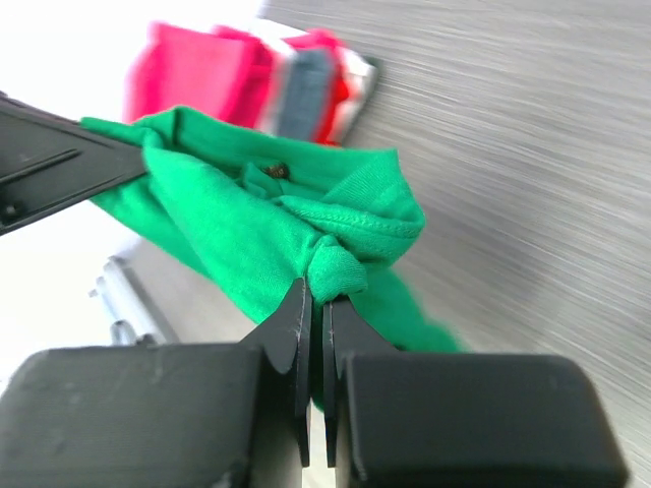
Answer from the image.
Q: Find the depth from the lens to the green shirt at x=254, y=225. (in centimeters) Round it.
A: 16 centimeters
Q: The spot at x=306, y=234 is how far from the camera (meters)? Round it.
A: 0.14 meters
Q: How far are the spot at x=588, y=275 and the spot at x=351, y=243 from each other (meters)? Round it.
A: 0.24 meters
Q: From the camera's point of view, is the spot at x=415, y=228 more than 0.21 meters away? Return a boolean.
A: false
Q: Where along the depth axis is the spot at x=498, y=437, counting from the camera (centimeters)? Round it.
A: 3 centimeters
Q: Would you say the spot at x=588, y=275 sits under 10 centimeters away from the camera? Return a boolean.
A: false
